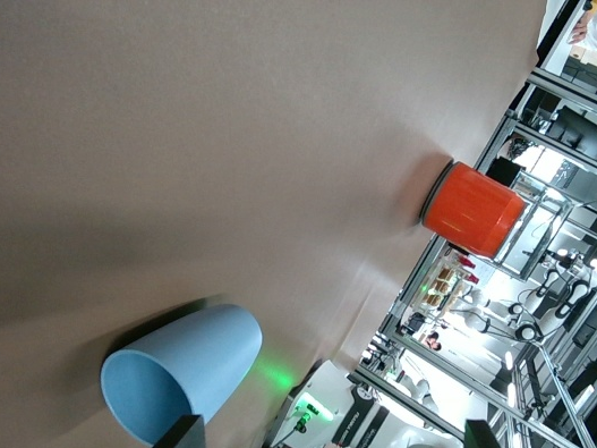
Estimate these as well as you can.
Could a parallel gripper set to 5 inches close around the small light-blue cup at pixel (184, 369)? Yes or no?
yes
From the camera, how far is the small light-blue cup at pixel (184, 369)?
0.282 meters
